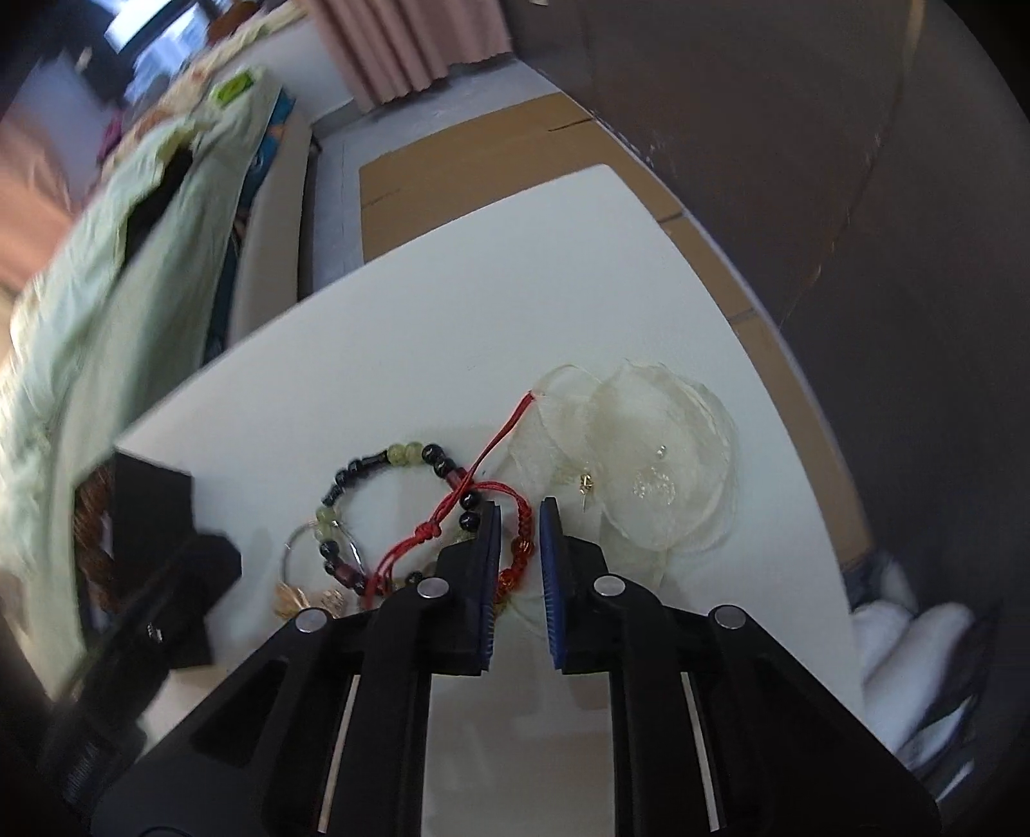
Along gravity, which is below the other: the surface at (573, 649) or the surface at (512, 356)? The surface at (512, 356).
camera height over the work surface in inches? 5.3 in.
